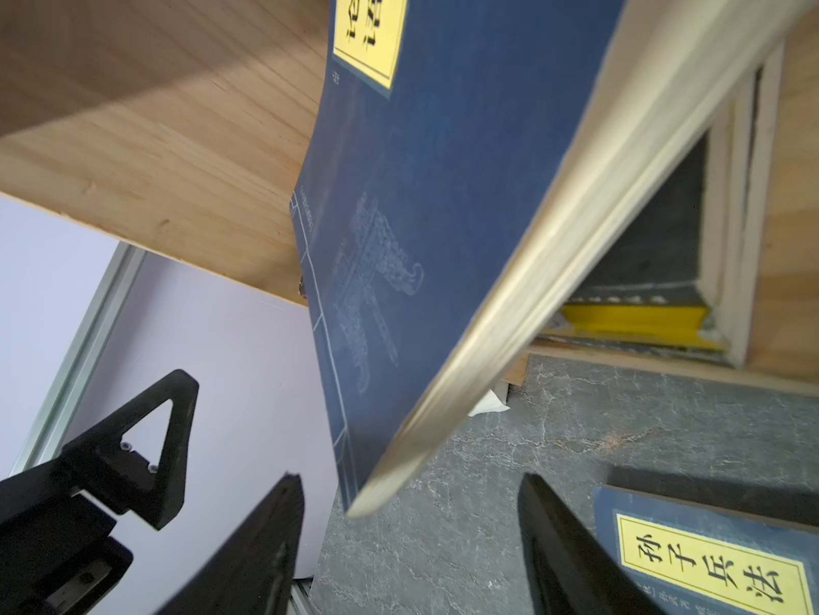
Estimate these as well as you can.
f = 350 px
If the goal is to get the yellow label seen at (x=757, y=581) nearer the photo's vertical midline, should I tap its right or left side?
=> right
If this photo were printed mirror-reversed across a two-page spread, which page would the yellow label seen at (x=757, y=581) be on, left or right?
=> left
